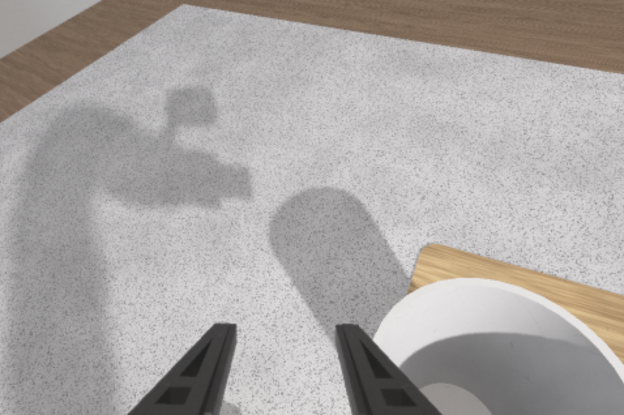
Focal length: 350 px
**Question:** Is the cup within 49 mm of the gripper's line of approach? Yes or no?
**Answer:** no

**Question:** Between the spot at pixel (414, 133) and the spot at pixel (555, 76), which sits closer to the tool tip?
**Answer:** spot at pixel (414, 133)

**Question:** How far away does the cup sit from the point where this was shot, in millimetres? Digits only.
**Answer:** 150

